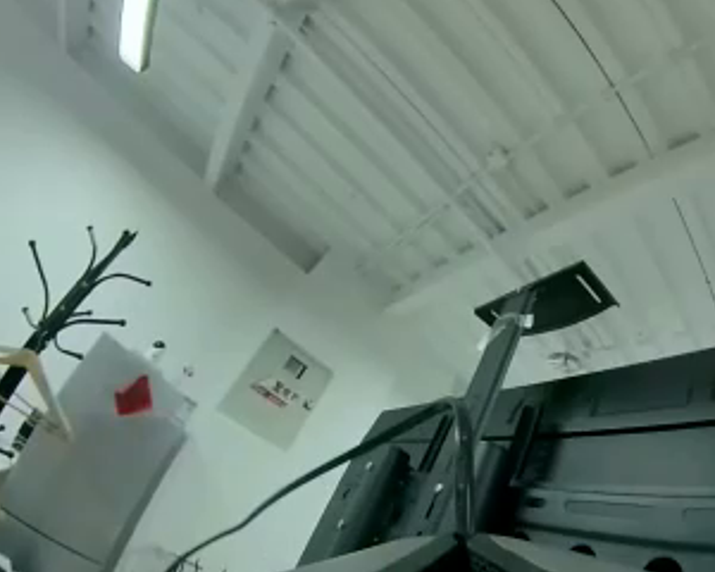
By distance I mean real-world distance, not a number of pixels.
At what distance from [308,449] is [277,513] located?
423mm

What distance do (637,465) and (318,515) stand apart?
2.149m

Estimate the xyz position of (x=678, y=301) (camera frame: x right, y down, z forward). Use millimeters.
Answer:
(1636, 4, 1404)

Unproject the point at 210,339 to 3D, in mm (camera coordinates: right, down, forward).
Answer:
(-886, 296, 2182)

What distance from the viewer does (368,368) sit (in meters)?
2.476

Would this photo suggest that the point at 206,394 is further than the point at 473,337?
No

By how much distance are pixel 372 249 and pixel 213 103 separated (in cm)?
140.0

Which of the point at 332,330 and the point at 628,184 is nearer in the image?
the point at 628,184

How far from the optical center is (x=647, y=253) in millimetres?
1383

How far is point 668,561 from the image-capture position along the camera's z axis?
125 millimetres

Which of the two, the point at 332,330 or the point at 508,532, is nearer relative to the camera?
the point at 508,532

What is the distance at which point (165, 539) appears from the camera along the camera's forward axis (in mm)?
1570

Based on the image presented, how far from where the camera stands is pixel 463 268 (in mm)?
1960

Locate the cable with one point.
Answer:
(291, 485)

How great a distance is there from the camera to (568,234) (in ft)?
4.683

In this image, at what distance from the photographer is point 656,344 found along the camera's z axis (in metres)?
1.643

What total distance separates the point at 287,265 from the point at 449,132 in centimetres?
146.3

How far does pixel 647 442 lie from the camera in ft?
0.870
